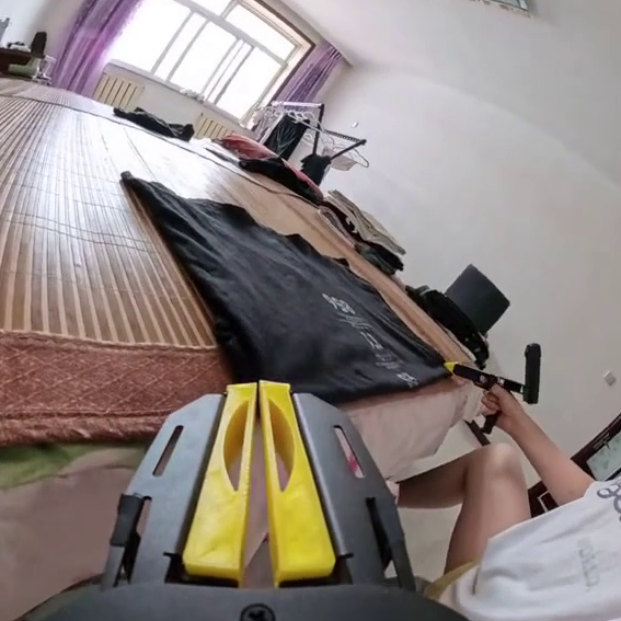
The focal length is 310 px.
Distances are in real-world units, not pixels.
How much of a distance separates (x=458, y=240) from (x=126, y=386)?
3391 millimetres

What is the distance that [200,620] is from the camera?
0.03 m

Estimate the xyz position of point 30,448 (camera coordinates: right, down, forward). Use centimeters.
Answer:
(-15.1, 6.6, 10.9)

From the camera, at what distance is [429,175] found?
3254mm

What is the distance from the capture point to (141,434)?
0.16 m

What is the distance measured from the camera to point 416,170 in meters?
3.35

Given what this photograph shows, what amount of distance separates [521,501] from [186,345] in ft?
3.02

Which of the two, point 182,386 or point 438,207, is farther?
point 438,207

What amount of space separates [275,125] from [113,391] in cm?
387.7

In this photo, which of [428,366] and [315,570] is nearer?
[315,570]

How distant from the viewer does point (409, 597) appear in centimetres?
4.1

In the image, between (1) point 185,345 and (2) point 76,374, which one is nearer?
(2) point 76,374

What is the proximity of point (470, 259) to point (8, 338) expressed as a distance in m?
3.40

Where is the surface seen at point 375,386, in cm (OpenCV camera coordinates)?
(9.3, 10.3, 42.8)

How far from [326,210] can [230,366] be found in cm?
143.9

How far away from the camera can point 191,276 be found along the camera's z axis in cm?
35.0

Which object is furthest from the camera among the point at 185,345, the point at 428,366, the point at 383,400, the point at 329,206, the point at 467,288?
the point at 467,288

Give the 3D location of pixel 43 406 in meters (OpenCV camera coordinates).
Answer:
(-0.150, 0.046, 0.126)

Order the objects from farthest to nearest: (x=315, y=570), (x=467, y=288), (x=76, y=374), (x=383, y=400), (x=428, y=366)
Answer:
(x=467, y=288), (x=428, y=366), (x=383, y=400), (x=76, y=374), (x=315, y=570)

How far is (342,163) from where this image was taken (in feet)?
11.31

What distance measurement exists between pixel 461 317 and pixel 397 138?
2868 millimetres

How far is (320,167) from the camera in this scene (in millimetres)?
3260

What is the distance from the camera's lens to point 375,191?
3640 millimetres
